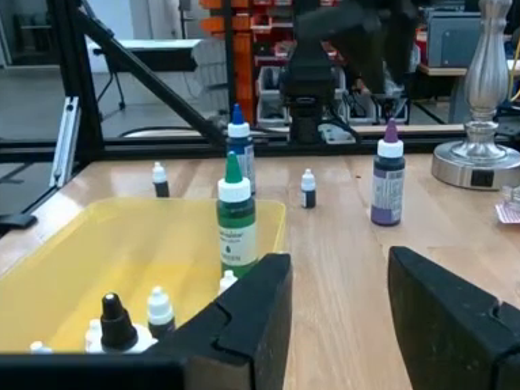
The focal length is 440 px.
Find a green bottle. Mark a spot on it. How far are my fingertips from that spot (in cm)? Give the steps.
Where the fingertips would meet: pixel (341, 262), depth ≈ 10.9 cm
Green bottle: pixel (236, 211), depth ≈ 36.4 cm
Ahead = object depth - fingertip depth = 36.4 - 10.9 = 25.5 cm
Right of the fingertips ≈ -6.2 cm
Down from the fingertips ≈ 0.1 cm
Distance = √(ahead² + right² + down²) = √(25.5² + (-6.2)² + 0.1²) = 26.2 cm
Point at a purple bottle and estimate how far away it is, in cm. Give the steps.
Pixel: (387, 185)
Edge pixels: (385, 225), (392, 120)
Apparent span = √((392 - 385)² + (225 - 120)²) = 105 px
Physical span ≈ 11.4 cm
Depth = focal length · physical span / apparent span = 440 · 11.4 / 105 = 47.8 cm
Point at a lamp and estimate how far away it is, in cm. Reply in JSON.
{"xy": [475, 165], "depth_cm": 59.1}
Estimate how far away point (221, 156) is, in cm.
74.2
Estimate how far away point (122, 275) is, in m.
0.413
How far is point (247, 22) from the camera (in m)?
2.426
